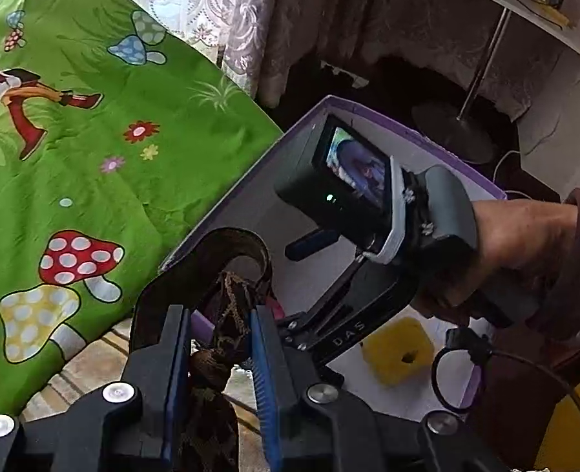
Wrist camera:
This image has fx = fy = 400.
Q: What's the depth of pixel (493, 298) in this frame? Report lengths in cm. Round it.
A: Roughly 26 cm.
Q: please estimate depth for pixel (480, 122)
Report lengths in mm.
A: It's roughly 1673 mm from the lens.
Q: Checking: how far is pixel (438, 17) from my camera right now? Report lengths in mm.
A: Close to 1518 mm.
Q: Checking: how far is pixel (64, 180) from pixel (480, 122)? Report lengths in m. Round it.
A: 1.83 m or so.
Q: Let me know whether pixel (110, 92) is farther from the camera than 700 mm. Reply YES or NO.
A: NO
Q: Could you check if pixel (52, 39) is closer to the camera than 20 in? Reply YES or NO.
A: YES
